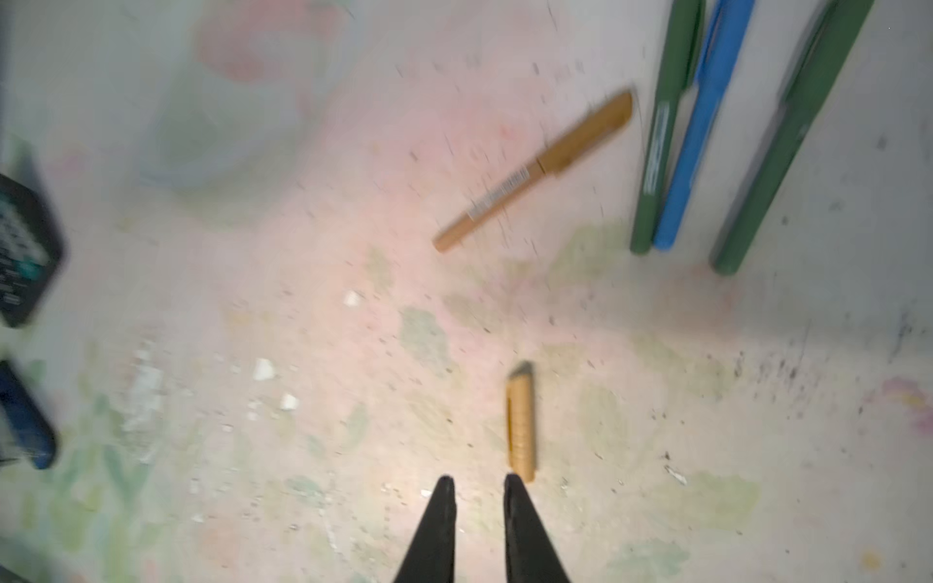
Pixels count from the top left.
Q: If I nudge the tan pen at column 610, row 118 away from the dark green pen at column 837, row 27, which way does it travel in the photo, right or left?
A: Left
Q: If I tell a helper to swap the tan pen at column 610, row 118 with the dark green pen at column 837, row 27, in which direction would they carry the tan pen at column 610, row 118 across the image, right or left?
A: Right
